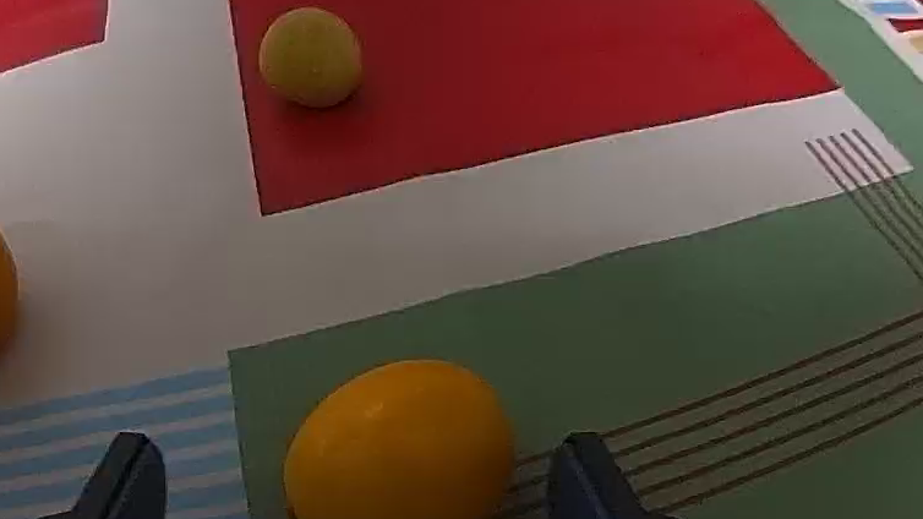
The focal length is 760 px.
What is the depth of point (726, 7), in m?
0.228
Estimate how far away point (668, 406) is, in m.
0.140
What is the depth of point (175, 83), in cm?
23.2
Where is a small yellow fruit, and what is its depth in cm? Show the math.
Pixel: (310, 58)
Opposite edges: (257, 58), (362, 58)
Span in pixels = 362 - 257 = 105 px
Actual span ≈ 3.0 cm
Distance = focal length · actual span / span in pixels = 760 · 3.0 / 105 = 21.7 cm
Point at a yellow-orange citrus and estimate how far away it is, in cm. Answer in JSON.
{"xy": [398, 459], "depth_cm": 11.2}
